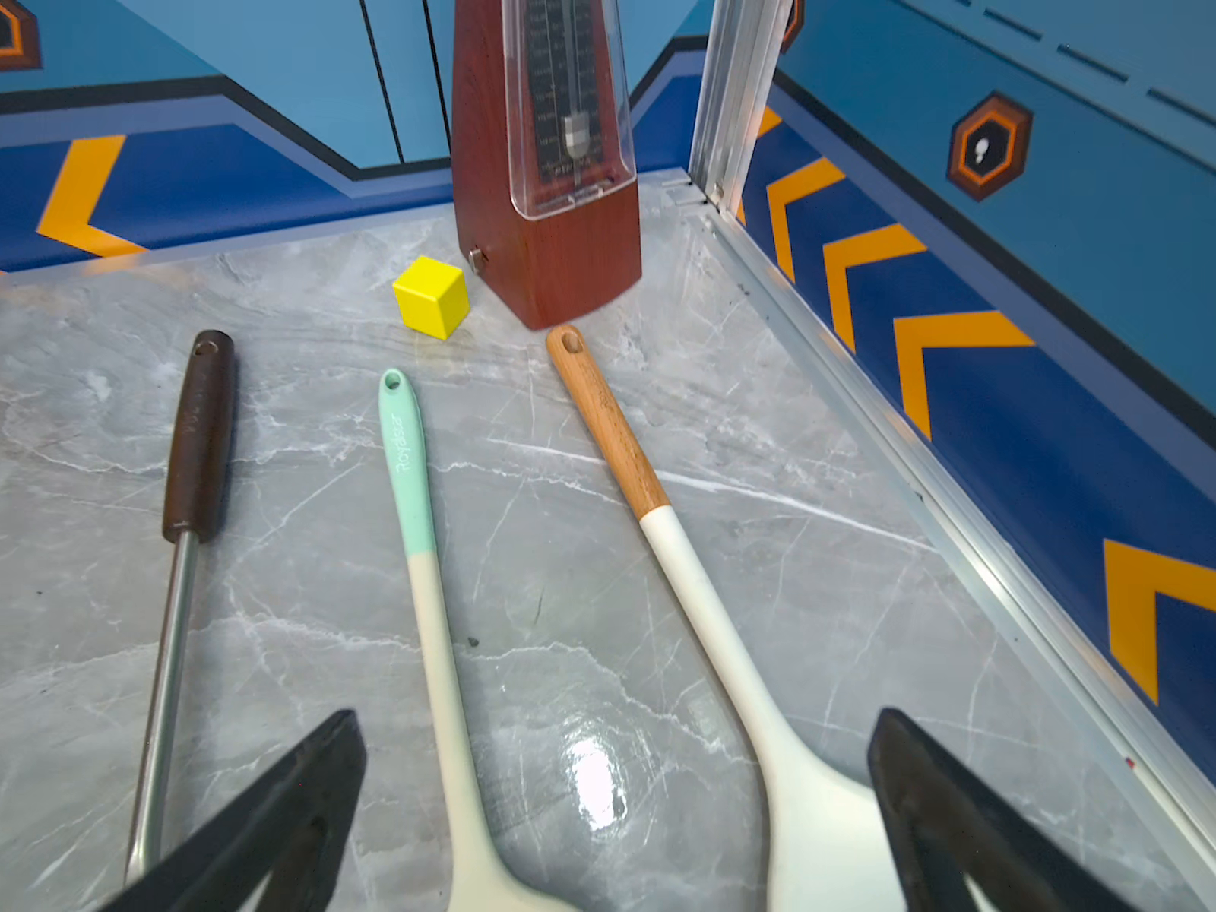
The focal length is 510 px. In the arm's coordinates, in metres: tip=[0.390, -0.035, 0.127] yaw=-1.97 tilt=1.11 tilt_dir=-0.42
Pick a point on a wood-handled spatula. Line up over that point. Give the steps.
Wood-handled spatula: at (691, 568)
Going straight down, the gripper lands at: (601, 798)
Offset right in the picture ~ 0.037 m
Offset up in the picture ~ 0.079 m
Picture right, in the arm's axes = (cos(yaw), sin(yaw)) = (cos(-1.97), sin(-1.97)) = (-0.389, -0.921)
Picture up, in the arm's axes = (-sin(yaw), cos(yaw)) = (0.921, -0.389)
Move = offset right * picture right + offset up * picture up = 0.037 * (-0.389, -0.921) + 0.079 * (0.921, -0.389) = (0.058, -0.065) m
Target = tip + move = (0.390, -0.035) + (0.058, -0.065) = (0.448, -0.100) m
Length of the move = sqrt(0.058**2 + (-0.065)**2) = 0.087 m
Already lined up (within 0.02 m)? 0.087 >= 0.02, so no
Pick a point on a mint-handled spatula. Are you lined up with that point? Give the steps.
Mint-handled spatula: at (448, 670)
Going straight down, the gripper lands at: (601, 798)
Offset right in the picture ~ -0.060 m
Offset up in the picture ~ 0.038 m
Picture right, in the arm's axes = (cos(yaw), sin(yaw)) = (cos(-1.97), sin(-1.97)) = (-0.389, -0.921)
Picture up, in the arm's axes = (-sin(yaw), cos(yaw)) = (0.921, -0.389)
Move = offset right * picture right + offset up * picture up = -0.060 * (-0.389, -0.921) + 0.038 * (0.921, -0.389) = (0.058, 0.040) m
Target = tip + move = (0.390, -0.035) + (0.058, 0.040) = (0.448, 0.005) m
Length of the move = sqrt(0.058**2 + 0.040**2) = 0.070 m
Lined up (within 0.02 m)? 0.070 >= 0.02, so no
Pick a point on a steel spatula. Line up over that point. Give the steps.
Steel spatula: at (172, 630)
Going straight down, the gripper lands at: (601, 798)
Offset right in the picture ~ -0.167 m
Offset up in the picture ~ 0.047 m
Picture right, in the arm's axes = (cos(yaw), sin(yaw)) = (cos(-1.97), sin(-1.97)) = (-0.389, -0.921)
Picture up, in the arm's axes = (-sin(yaw), cos(yaw)) = (0.921, -0.389)
Move = offset right * picture right + offset up * picture up = -0.167 * (-0.389, -0.921) + 0.047 * (0.921, -0.389) = (0.108, 0.136) m
Target = tip + move = (0.390, -0.035) + (0.108, 0.136) = (0.498, 0.101) m
Length of the move = sqrt(0.108**2 + 0.136**2) = 0.174 m
Already lined up (within 0.02 m)? 0.174 >= 0.02, so no
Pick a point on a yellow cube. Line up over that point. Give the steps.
Yellow cube: at (430, 299)
Going straight down, the gripper lands at: (601, 798)
Offset right in the picture ~ -0.103 m
Offset up in the picture ~ 0.217 m
Picture right, in the arm's axes = (cos(yaw), sin(yaw)) = (cos(-1.97), sin(-1.97)) = (-0.389, -0.921)
Picture up, in the arm's axes = (-sin(yaw), cos(yaw)) = (0.921, -0.389)
Move = offset right * picture right + offset up * picture up = -0.103 * (-0.389, -0.921) + 0.217 * (0.921, -0.389) = (0.240, 0.010) m
Target = tip + move = (0.390, -0.035) + (0.240, 0.010) = (0.630, -0.025) m
Length of the move = sqrt(0.240**2 + 0.010**2) = 0.240 m
Already lined up (within 0.02 m)? 0.240 >= 0.02, so no
